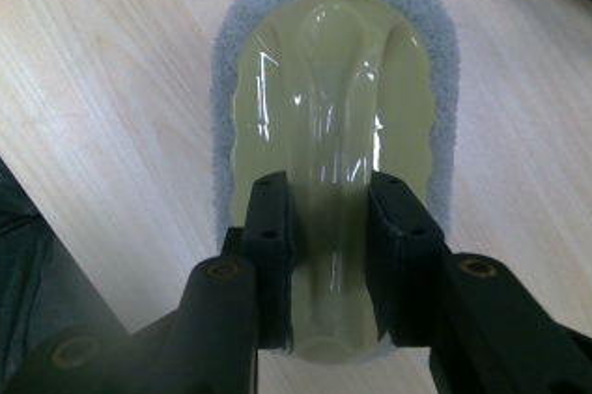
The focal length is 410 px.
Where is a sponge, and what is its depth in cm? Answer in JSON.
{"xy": [381, 12], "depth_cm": 9.9}
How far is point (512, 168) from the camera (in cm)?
16.2
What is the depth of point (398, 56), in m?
0.105
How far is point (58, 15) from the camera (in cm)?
16.6
